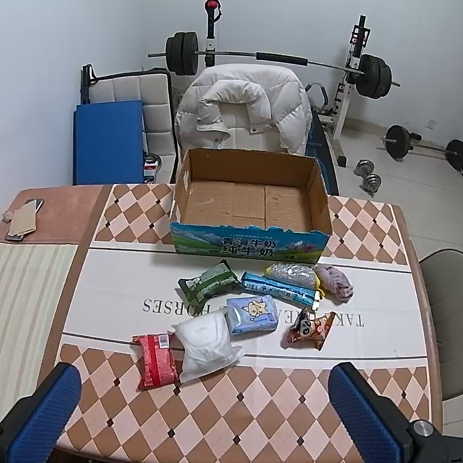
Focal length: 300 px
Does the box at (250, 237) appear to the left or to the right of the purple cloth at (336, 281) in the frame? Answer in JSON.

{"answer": "left"}

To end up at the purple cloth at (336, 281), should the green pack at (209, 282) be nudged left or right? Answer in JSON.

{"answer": "right"}

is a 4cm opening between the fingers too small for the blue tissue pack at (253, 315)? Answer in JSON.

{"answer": true}

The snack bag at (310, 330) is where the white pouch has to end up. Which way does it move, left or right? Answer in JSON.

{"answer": "right"}

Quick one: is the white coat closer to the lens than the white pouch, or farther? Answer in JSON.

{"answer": "farther"}

